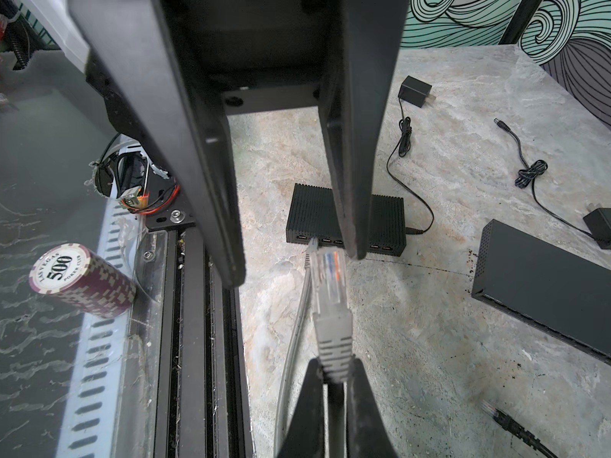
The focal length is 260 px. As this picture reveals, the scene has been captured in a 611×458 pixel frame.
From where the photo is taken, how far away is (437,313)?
0.274m

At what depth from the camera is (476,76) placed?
507 mm

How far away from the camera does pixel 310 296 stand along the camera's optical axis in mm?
286

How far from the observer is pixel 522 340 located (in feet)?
0.849

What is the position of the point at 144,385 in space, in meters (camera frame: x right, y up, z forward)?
(-0.140, -0.129, 0.249)

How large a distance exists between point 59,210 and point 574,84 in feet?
3.058

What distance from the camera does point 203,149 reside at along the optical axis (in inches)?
2.88

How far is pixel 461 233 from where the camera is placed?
12.74 inches

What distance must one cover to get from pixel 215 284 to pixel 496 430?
30.4 cm

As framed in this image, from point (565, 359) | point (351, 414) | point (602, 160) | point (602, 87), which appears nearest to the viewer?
point (351, 414)

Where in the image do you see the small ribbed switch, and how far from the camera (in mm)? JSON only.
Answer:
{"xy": [388, 216], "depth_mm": 305}

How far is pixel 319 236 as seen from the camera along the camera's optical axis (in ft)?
0.982

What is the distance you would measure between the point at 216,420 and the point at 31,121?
45.9 centimetres

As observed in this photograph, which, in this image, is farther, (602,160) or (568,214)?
(602,160)

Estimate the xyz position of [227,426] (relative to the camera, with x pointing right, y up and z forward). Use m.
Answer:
(-0.065, -0.159, 0.233)

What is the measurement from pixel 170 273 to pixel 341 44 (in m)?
0.290

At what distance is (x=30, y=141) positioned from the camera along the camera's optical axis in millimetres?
391

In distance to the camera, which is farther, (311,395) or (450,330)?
(450,330)
